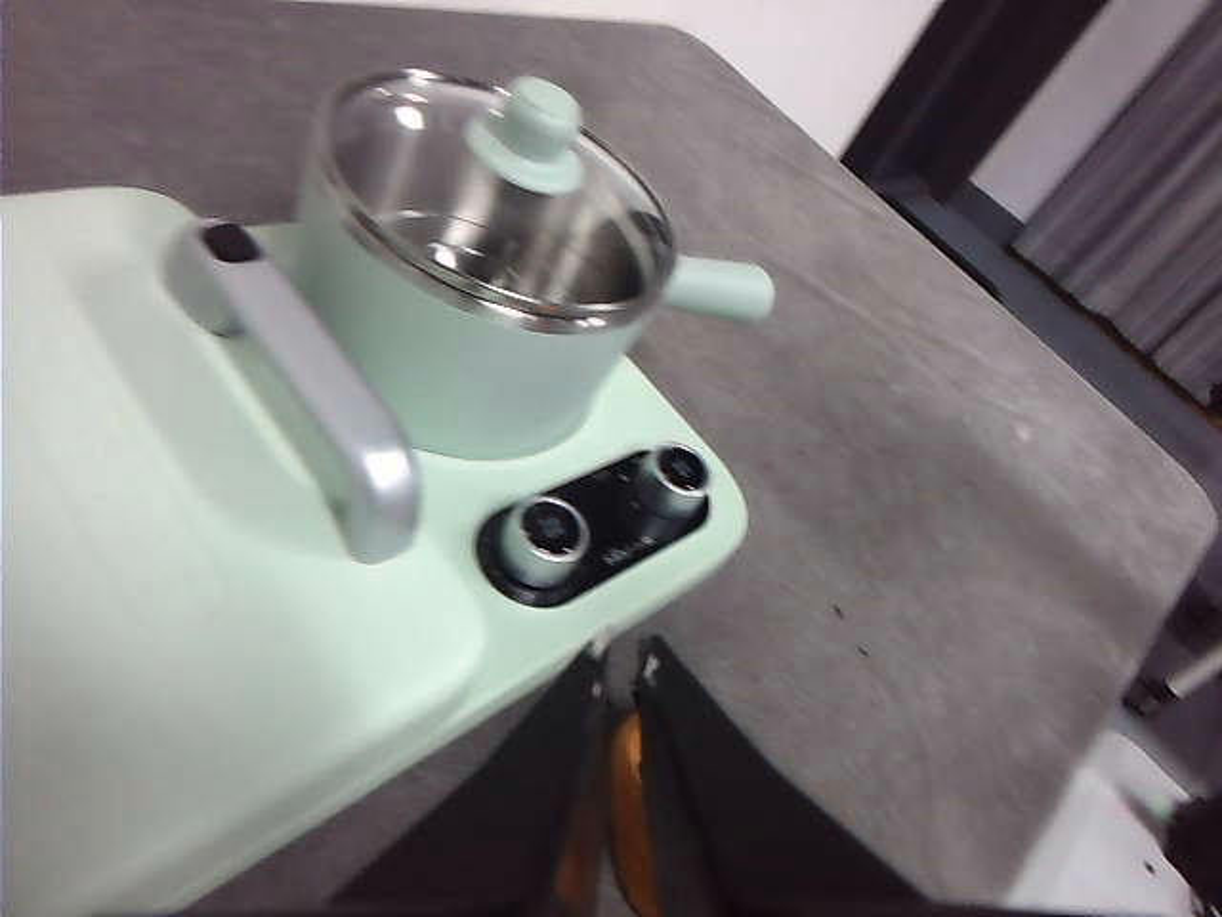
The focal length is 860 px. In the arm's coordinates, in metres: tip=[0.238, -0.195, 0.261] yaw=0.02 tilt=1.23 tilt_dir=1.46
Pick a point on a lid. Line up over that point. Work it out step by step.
Lid: at (478, 182)
Going straight down, the gripper lands: below the picture
Gap right in the picture: about -0.041 m
Gap up in the picture: about 0.269 m
Picture right, in the arm's axes = (cos(yaw), sin(yaw)) = (cos(0.02), sin(0.02)) = (1.000, 0.020)
Picture up, in the arm's axes = (-sin(yaw), cos(yaw)) = (-0.020, 1.000)
Move = gap right * picture right + gap up * picture up = -0.041 * (1.000, 0.020) + 0.269 * (-0.020, 1.000) = (-0.046, 0.268) m
Target = tip + move = (0.238, -0.195) + (-0.046, 0.268) = (0.192, 0.073) m
Length of the move = sqrt((-0.046)^2 + 0.268^2) = 0.272 m
Lined up before the move (within 0.02 m)? 0.272 >= 0.02, so no
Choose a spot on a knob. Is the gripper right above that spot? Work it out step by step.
Knob: at (545, 533)
Going straight down, the gripper lands: below the picture
Gap right in the picture: about 0.022 m
Gap up in the picture: about 0.171 m
Picture right, in the arm's axes = (cos(yaw), sin(yaw)) = (cos(0.02), sin(0.02)) = (1.000, 0.020)
Picture up, in the arm's axes = (-sin(yaw), cos(yaw)) = (-0.020, 1.000)
Move = gap right * picture right + gap up * picture up = 0.022 * (1.000, 0.020) + 0.171 * (-0.020, 1.000) = (0.019, 0.171) m
Target = tip + move = (0.238, -0.195) + (0.019, 0.171) = (0.257, -0.024) m
Length of the move = sqrt(0.019^2 + 0.171^2) = 0.172 m
Lined up (within 0.02 m)? 0.172 >= 0.02, so no
